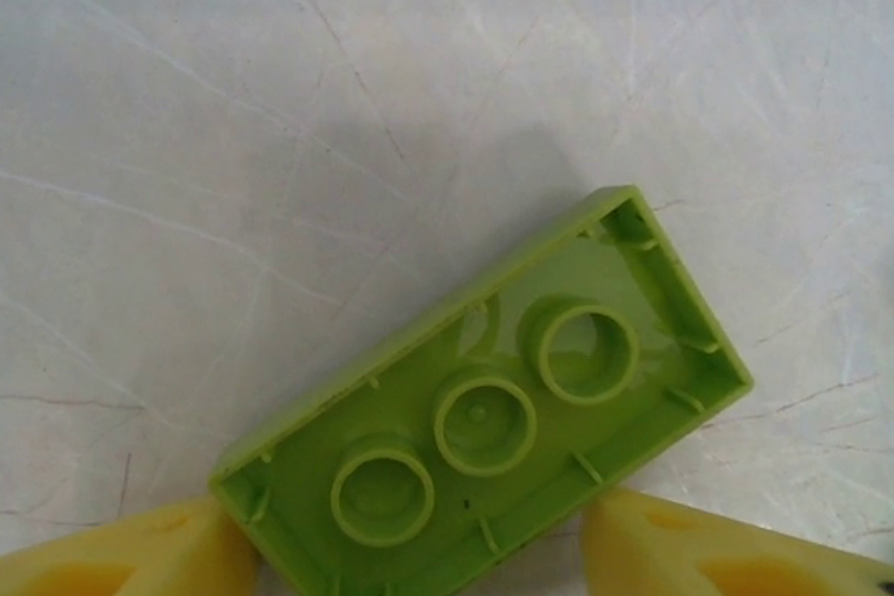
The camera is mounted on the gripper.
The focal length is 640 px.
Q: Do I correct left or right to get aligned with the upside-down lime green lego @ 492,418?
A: right
